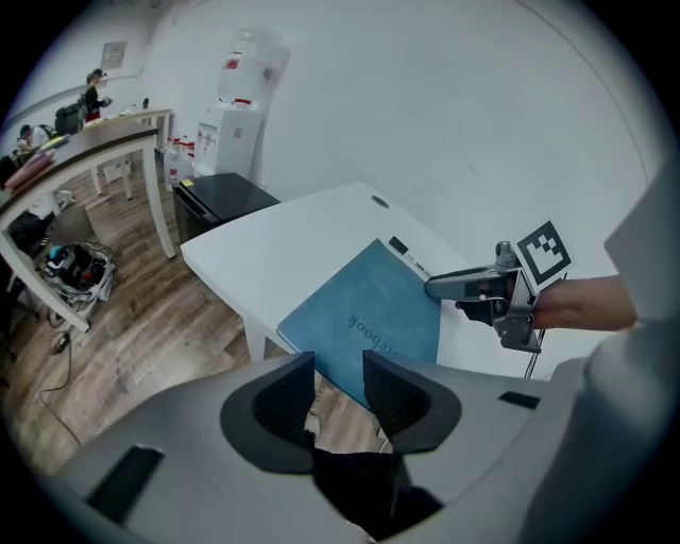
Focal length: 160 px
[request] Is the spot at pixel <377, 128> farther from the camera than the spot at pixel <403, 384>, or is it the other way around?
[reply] the spot at pixel <377, 128>
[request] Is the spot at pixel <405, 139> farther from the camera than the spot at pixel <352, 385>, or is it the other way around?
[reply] the spot at pixel <405, 139>
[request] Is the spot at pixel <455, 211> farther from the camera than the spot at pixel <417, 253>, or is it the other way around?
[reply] the spot at pixel <455, 211>
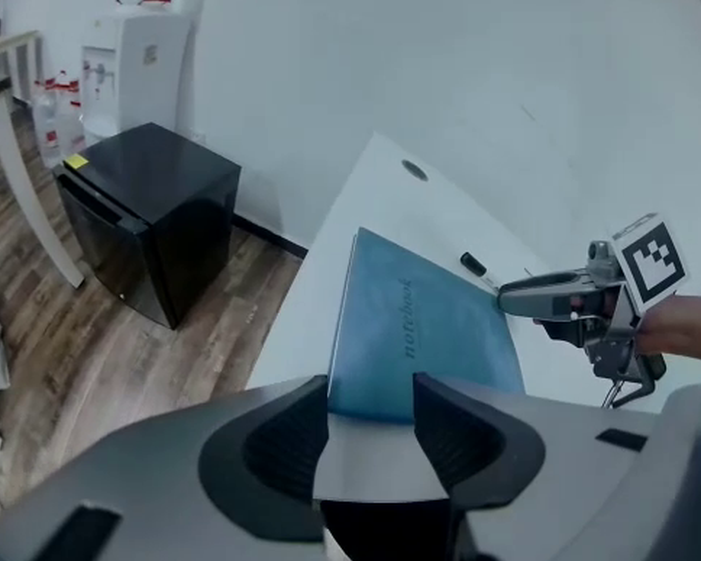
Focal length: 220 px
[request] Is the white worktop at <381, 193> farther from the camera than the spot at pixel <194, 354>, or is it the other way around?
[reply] the spot at pixel <194, 354>
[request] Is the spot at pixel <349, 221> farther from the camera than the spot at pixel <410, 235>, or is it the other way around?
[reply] the spot at pixel <410, 235>
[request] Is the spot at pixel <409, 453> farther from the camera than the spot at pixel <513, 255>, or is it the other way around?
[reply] the spot at pixel <513, 255>
